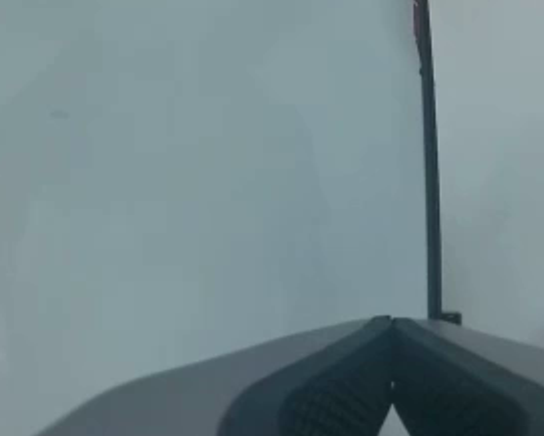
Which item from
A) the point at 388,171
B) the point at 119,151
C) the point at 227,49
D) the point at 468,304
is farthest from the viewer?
the point at 468,304

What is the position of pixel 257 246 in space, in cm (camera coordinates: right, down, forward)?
(-0.8, 1.5, 17.1)

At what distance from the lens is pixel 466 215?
2.320 feet

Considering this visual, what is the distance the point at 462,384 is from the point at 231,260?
12.1 cm

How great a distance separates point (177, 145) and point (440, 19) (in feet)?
3.930

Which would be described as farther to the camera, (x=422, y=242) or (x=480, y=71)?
(x=480, y=71)

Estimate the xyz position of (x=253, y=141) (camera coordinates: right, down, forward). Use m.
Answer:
(-0.011, -0.042, 0.172)

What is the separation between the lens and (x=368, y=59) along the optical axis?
22.6 centimetres

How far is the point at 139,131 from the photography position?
0.467ft

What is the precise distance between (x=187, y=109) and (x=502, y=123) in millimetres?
856

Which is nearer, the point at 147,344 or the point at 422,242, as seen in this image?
the point at 147,344

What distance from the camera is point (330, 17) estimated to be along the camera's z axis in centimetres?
20.6

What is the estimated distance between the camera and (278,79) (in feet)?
0.597

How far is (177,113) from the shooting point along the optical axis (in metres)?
0.151

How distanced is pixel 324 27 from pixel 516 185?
709 millimetres

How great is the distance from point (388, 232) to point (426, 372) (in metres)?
0.153

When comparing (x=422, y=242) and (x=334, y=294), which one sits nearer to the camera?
(x=334, y=294)

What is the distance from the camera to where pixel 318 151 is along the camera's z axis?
0.640 ft

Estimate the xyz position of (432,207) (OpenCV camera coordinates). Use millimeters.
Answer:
(142, -6, 246)

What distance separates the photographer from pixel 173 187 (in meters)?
0.150

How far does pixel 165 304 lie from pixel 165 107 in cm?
9.0

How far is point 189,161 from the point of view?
0.155 metres

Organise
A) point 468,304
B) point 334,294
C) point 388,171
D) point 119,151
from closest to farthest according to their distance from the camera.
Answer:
point 119,151 < point 334,294 < point 388,171 < point 468,304
